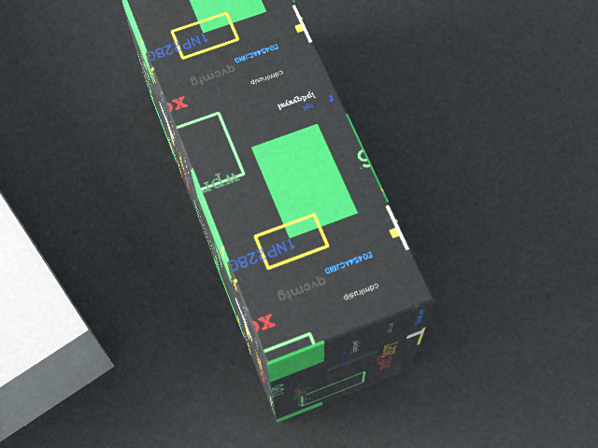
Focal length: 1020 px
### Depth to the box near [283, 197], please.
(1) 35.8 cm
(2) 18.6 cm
1

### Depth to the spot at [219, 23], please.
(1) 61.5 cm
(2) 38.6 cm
2

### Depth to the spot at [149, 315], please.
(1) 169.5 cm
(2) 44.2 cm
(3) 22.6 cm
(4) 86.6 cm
2

